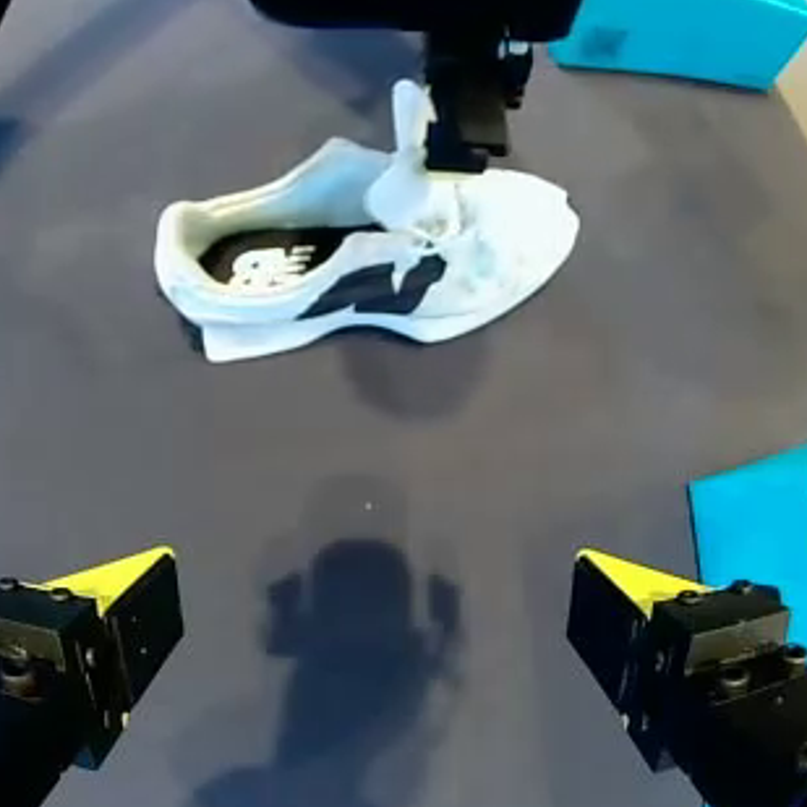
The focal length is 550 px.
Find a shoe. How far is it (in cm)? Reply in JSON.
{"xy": [359, 238], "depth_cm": 29.9}
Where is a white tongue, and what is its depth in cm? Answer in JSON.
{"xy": [406, 199], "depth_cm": 31.7}
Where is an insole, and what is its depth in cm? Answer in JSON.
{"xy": [267, 259], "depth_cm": 35.9}
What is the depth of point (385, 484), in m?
0.366
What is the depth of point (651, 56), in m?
0.452
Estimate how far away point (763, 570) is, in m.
0.274
